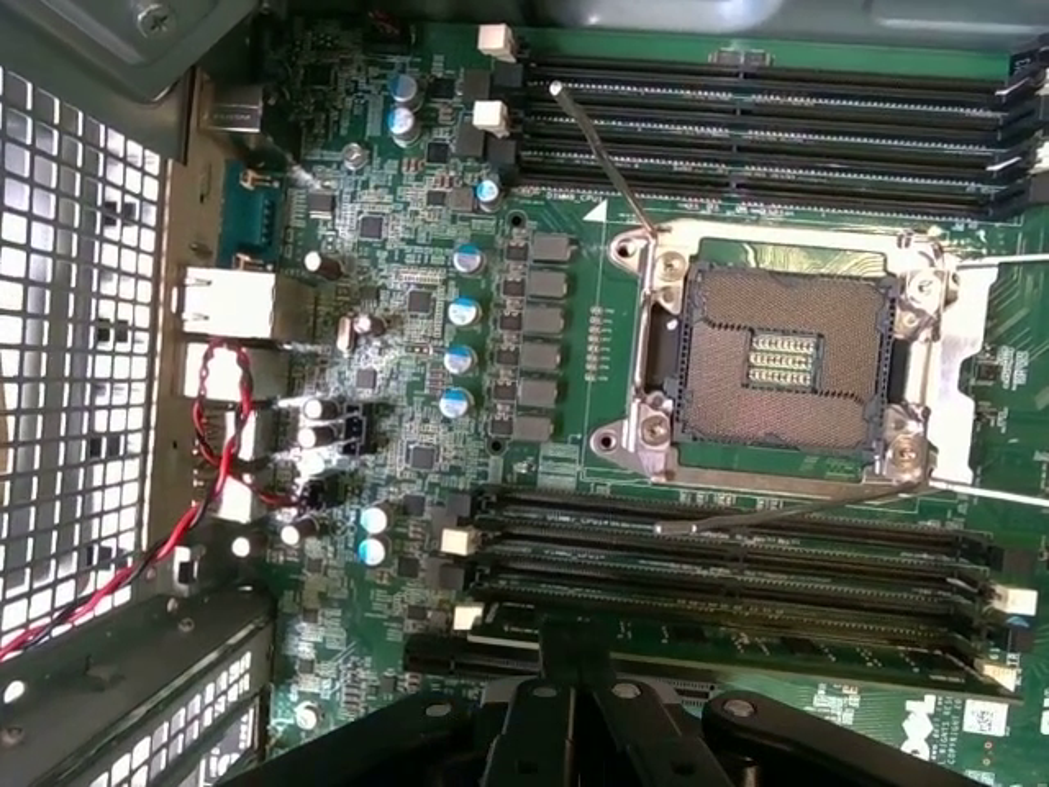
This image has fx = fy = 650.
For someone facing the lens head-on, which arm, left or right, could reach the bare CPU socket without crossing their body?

Left

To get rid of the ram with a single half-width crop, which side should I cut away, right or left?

Right

